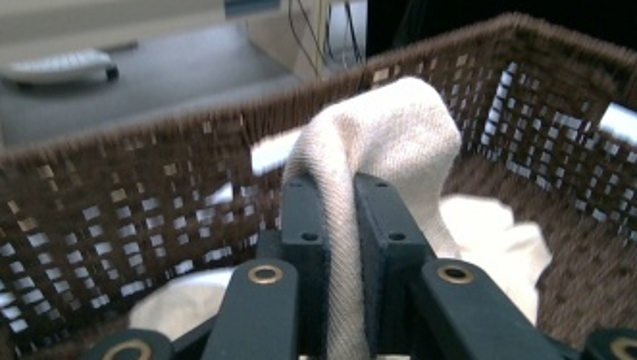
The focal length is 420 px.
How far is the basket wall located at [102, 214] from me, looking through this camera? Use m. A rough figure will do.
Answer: 0.20 m.
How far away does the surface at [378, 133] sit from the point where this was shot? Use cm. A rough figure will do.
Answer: 13 cm.
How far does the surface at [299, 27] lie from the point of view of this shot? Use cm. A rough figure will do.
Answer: 160 cm.
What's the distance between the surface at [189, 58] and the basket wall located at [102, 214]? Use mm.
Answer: 1866 mm.
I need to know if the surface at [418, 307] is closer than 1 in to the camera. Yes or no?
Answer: No.
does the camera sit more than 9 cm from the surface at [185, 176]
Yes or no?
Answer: Yes.
